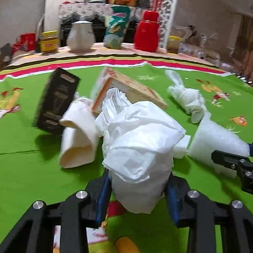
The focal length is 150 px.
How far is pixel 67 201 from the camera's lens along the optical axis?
2.74 inches

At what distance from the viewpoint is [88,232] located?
110mm

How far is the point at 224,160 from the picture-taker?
5.86 inches

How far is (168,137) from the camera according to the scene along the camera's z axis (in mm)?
91

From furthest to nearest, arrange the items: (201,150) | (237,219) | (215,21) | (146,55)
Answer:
1. (215,21)
2. (146,55)
3. (201,150)
4. (237,219)

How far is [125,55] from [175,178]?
0.604 m

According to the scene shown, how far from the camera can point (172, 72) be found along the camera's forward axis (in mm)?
308

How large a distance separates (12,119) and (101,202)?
24.4 centimetres

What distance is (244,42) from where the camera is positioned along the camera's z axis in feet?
10.768

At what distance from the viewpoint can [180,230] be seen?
115 mm

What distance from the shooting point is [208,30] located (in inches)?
121.62

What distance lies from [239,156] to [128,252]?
0.509 ft

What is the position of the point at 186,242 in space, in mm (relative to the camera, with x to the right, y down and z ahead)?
(56, 112, 104)

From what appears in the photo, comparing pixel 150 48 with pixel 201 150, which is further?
pixel 150 48

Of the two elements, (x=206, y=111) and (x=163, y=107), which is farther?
(x=206, y=111)

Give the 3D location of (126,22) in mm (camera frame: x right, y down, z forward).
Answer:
(-10, -510, 604)

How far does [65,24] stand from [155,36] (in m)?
1.775

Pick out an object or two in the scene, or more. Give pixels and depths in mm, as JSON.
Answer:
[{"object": "crumpled white plastic bag", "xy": [138, 144], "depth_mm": 88}, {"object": "black box", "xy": [56, 101], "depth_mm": 171}]
